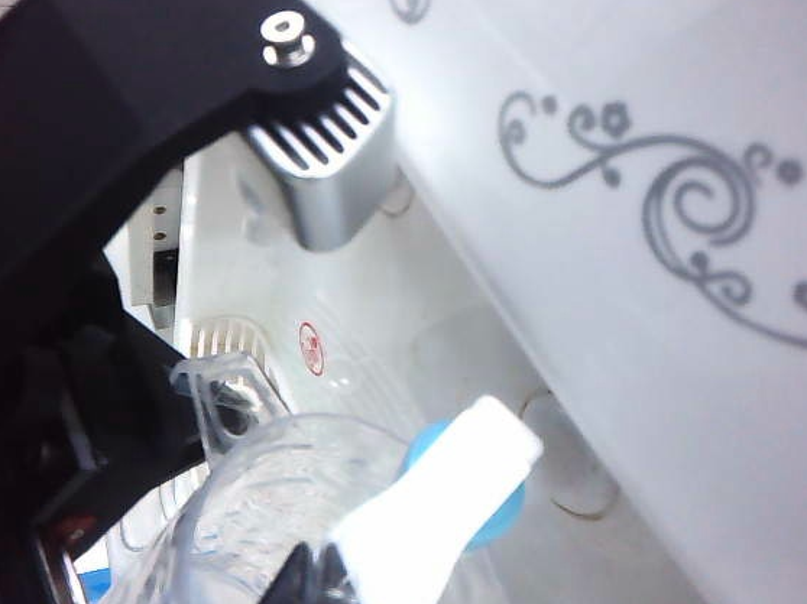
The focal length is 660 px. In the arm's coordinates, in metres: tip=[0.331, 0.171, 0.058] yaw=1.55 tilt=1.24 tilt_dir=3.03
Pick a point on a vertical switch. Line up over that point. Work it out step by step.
Vertical switch: pixel (443, 505)
Spot straight below the gripper: (310, 549)
Gap right in the picture ~ 0.019 m
Gap up in the picture ~ 0.006 m
Picture right, in the arm's axes = (cos(yaw), sin(yaw)) = (cos(1.55), sin(1.55)) = (0.021, 1.000)
Picture up, in the arm's axes = (-sin(yaw), cos(yaw)) = (-1.000, 0.021)
Move = gap right * picture right + gap up * picture up = 0.019 * (0.021, 1.000) + 0.006 * (-1.000, 0.021) = (-0.006, 0.019) m
Target = tip + move = (0.331, 0.171) + (-0.006, 0.019) = (0.325, 0.190) m
Length of the move = sqrt((-0.006)**2 + 0.019**2) = 0.01992 m
Lined up already (within 0.02 m)? 0.01992 < 0.02, so yes
